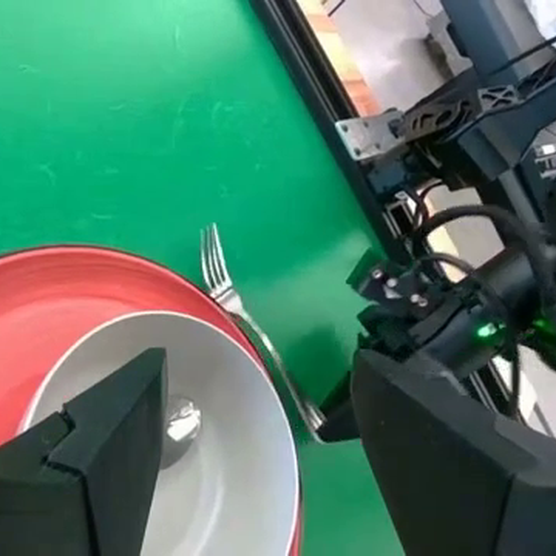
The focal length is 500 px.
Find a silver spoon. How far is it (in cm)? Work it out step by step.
Location: (183, 430)
Opposite edges: (178, 459), (185, 398)
Apparent span = √((185 − 178)² + (459 − 398)²) = 61 px
Real span ≈ 3.8 cm
Distance = focal length × real span / apparent span = 500 × 3.8 / 61 = 31.1 cm
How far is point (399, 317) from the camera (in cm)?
36.2
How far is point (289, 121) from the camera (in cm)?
55.0
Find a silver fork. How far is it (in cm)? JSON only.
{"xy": [216, 255], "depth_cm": 40.8}
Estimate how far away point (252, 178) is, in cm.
47.5
